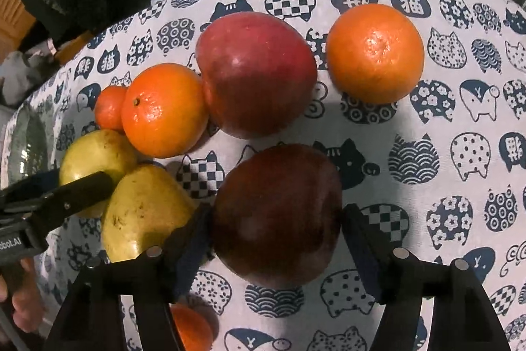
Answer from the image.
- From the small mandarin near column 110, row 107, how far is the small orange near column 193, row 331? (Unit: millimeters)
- approx 171 millimeters
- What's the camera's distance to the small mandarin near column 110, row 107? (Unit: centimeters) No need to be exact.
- Depth: 14 centimeters.
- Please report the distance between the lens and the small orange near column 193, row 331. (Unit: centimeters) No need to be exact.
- That's 10 centimeters.
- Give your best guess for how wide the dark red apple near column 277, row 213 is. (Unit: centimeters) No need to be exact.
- Somewhere near 6 centimeters.
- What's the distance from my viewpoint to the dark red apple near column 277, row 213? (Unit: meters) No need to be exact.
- It's 0.09 meters away.
